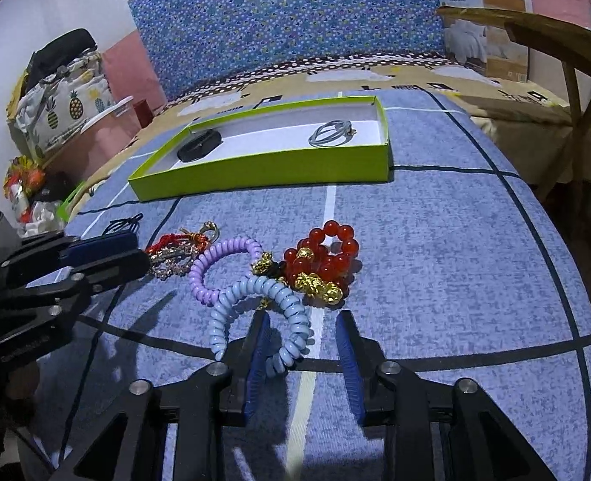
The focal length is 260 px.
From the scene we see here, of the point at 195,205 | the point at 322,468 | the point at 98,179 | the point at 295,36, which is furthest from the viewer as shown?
the point at 295,36

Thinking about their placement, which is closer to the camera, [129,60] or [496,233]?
[496,233]

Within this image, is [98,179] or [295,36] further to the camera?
[295,36]

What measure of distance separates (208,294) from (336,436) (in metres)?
0.11

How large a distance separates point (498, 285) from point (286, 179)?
0.578ft

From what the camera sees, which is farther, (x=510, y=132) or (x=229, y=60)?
(x=229, y=60)

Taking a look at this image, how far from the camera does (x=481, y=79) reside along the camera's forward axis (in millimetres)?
704

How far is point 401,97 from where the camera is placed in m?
0.35

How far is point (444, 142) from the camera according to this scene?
23.0 cm

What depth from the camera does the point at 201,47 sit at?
111.6 centimetres

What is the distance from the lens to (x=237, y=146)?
31.4 centimetres

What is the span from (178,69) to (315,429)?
172.2cm

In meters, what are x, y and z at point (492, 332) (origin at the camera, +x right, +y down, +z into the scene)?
(0.099, 0.045, 0.098)

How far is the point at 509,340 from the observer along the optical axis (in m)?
0.09

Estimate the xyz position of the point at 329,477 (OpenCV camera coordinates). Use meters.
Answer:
(0.013, 0.095, 0.072)

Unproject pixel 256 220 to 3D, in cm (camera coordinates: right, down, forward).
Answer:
(-3.0, -1.5, 19.7)

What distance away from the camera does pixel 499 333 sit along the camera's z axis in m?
0.10

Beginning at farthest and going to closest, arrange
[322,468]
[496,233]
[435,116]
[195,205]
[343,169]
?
[435,116]
[195,205]
[343,169]
[496,233]
[322,468]

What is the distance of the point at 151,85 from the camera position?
4.074 ft

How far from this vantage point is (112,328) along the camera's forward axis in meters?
0.15

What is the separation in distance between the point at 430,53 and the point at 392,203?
149.7 centimetres

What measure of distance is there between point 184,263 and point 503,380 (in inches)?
8.22

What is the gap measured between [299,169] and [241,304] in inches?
4.61
